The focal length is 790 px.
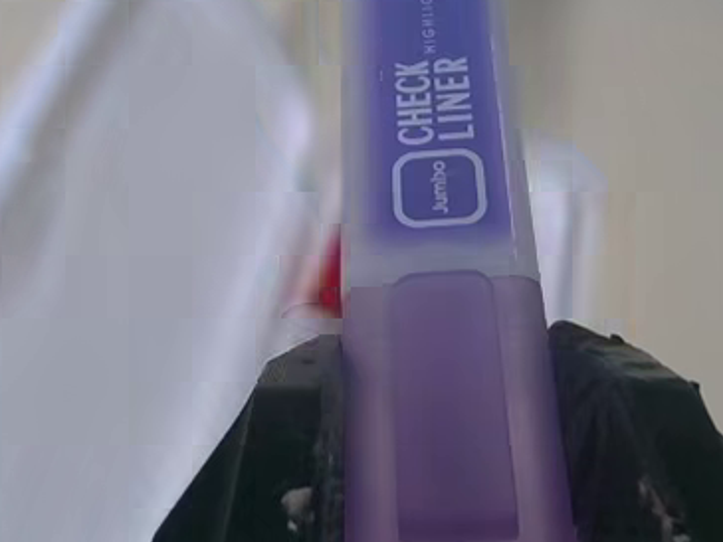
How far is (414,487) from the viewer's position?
0.084 metres

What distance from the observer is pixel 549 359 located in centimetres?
9.4

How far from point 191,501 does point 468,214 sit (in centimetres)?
5.1

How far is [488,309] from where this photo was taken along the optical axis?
0.094 metres

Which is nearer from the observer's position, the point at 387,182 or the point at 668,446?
the point at 668,446

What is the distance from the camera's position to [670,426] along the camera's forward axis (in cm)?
7.0

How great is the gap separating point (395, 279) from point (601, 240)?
0.495 ft

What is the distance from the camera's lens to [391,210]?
0.337 ft

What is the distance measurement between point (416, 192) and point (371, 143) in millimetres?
11

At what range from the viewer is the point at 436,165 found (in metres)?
0.105

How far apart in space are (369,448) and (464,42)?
0.061m

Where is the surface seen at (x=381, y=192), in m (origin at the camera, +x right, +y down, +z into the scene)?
(0.003, -0.010, 0.104)

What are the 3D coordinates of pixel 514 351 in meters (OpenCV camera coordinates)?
(0.018, 0.009, 0.091)

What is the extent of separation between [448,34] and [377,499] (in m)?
0.068

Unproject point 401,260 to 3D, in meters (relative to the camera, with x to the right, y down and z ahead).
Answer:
(0.005, -0.001, 0.099)

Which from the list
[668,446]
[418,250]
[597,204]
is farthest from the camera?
[597,204]

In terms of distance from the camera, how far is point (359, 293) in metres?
0.099

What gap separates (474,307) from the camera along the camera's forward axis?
0.308 ft

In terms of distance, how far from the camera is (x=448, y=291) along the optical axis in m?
0.095

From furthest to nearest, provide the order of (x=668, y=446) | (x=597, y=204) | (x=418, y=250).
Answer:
1. (x=597, y=204)
2. (x=418, y=250)
3. (x=668, y=446)

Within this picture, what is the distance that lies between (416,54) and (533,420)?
57 mm

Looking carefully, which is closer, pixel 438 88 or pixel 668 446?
pixel 668 446
